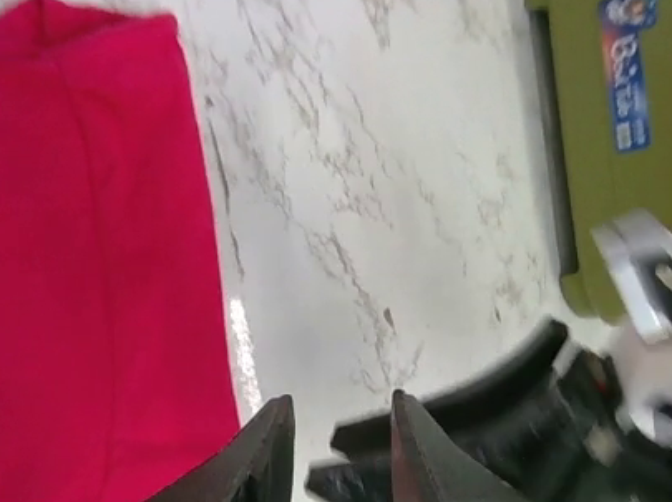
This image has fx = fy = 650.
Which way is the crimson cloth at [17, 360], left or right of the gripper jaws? left
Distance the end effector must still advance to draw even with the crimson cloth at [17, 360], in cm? ~8.7 cm
